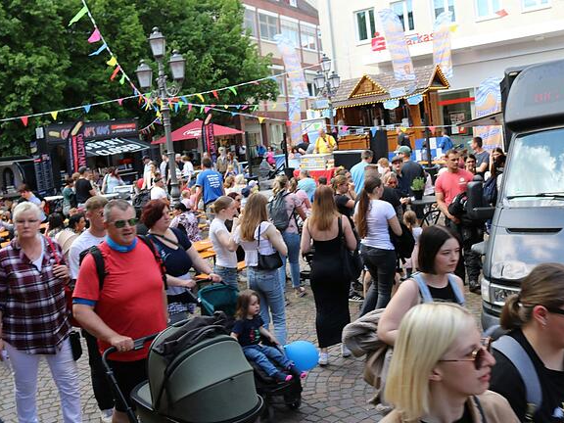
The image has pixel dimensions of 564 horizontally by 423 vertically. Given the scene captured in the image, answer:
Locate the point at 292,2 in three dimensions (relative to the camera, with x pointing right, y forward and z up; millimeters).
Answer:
(909, 59708, 18750)

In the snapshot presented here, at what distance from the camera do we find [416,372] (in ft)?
6.96

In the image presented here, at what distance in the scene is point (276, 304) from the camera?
6777 mm

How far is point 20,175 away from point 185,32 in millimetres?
12651

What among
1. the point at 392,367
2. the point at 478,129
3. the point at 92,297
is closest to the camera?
the point at 392,367

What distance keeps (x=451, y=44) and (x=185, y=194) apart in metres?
20.5

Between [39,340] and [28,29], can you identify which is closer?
[39,340]

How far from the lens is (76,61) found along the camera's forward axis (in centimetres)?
2987

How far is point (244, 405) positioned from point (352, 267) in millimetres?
3432

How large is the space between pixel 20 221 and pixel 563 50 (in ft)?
96.1

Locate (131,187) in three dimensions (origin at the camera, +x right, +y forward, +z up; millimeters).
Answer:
(-4842, 21168, 773)

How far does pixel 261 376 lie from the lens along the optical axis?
5.48 meters

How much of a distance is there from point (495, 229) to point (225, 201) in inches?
120

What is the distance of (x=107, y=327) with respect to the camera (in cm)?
418

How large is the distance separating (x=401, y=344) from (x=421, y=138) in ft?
79.9

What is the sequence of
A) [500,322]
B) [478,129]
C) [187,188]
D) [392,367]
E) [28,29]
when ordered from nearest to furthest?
1. [392,367]
2. [500,322]
3. [187,188]
4. [478,129]
5. [28,29]

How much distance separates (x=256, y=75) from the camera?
37477 mm

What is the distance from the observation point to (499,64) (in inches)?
1213

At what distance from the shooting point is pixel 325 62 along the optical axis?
24.8m

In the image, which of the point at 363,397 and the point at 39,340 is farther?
the point at 363,397

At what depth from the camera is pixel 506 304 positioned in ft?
9.65

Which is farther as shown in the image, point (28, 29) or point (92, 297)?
point (28, 29)

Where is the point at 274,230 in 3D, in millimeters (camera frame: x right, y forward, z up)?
(-76, 6784, -195)
